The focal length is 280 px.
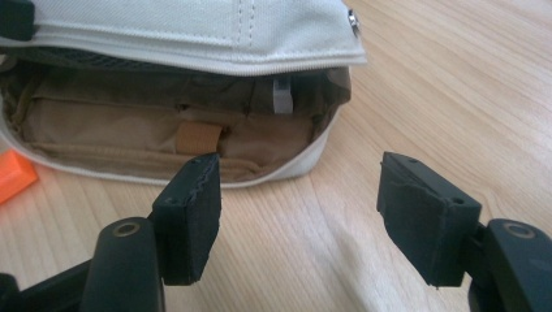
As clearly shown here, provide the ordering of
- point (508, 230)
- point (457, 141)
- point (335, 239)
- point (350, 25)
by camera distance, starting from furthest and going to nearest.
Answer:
point (457, 141)
point (335, 239)
point (350, 25)
point (508, 230)

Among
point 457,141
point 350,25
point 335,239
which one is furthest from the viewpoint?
point 457,141

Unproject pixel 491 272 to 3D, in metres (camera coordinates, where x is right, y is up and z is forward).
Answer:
(0.048, -0.026, 0.062)

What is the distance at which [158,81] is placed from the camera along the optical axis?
19.2 centimetres

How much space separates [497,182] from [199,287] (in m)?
0.167

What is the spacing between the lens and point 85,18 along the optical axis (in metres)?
0.126

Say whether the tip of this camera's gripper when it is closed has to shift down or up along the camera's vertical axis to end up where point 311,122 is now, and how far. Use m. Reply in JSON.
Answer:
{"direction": "up", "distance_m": 0.026}

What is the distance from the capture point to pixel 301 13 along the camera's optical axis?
0.349 ft

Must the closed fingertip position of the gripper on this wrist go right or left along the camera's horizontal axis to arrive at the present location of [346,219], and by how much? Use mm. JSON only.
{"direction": "right", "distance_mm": 29}

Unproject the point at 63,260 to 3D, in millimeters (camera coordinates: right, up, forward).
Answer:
(-113, -56, 149)

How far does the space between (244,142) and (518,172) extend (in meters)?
0.154

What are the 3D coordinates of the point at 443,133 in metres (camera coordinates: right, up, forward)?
(0.101, 0.014, 0.170)

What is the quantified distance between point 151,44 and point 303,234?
0.380 feet

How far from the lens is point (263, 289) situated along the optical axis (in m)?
0.136

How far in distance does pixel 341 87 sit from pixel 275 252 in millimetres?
95

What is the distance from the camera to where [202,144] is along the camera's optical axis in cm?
15.9

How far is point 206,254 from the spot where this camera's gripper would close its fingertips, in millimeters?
47

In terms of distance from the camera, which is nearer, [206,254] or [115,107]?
[206,254]

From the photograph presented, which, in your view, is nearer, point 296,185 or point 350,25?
point 350,25

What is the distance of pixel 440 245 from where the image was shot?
71mm

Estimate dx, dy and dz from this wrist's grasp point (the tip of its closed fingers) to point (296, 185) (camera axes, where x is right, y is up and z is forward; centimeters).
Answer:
(0.3, -1.0, 4.8)

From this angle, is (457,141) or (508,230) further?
(457,141)

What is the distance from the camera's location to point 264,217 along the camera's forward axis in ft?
0.502

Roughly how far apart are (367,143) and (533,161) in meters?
0.091

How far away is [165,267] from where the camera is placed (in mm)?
71

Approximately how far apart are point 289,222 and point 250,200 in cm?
2.5

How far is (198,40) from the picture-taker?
11.5 cm
